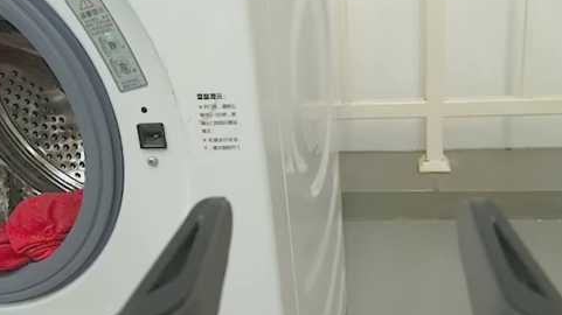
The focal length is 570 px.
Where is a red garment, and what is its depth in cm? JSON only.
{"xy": [43, 217], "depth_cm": 57.0}
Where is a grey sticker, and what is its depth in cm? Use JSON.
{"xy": [85, 4], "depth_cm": 42.7}
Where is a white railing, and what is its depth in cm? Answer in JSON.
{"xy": [402, 109], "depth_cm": 119.6}
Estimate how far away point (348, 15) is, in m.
1.206
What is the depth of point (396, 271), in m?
1.018
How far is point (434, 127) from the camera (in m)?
1.203
